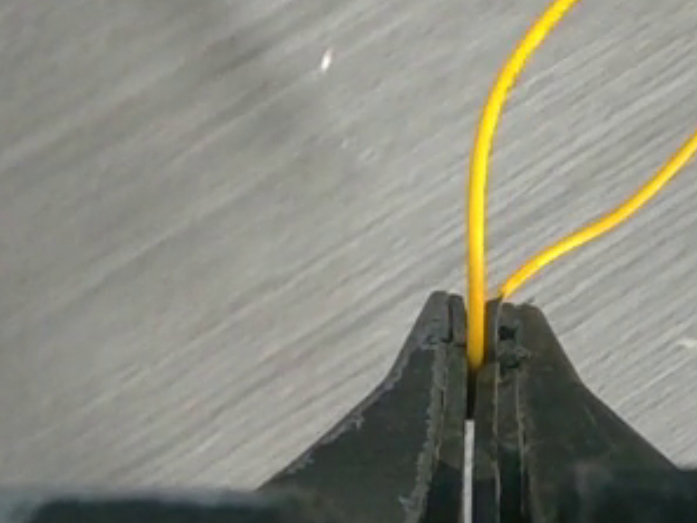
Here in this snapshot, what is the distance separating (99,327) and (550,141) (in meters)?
0.11

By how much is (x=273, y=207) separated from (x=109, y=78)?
1.71 inches

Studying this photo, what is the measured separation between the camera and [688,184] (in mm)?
237

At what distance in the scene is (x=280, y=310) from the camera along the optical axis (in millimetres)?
237

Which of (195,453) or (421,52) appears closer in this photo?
(421,52)

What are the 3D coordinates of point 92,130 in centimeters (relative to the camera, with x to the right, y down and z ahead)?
(-5.2, -2.8, 21.9)

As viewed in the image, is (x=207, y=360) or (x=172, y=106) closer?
(x=172, y=106)

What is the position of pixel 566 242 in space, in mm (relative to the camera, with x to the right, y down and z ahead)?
(52, -5, 237)

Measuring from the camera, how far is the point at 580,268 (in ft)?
0.79

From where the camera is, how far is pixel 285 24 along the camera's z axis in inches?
8.47

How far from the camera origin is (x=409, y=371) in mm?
110

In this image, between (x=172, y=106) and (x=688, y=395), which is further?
(x=688, y=395)

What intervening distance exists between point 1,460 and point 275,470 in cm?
6.0

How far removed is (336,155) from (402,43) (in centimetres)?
2.9

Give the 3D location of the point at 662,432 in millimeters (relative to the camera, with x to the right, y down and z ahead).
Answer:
(83, 45, 260)

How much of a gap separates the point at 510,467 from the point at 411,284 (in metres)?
0.15

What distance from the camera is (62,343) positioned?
0.23 metres

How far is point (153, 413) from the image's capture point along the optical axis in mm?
242

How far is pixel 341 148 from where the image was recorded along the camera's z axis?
0.23 metres

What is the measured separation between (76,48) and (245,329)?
7.1 centimetres

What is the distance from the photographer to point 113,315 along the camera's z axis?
233 mm
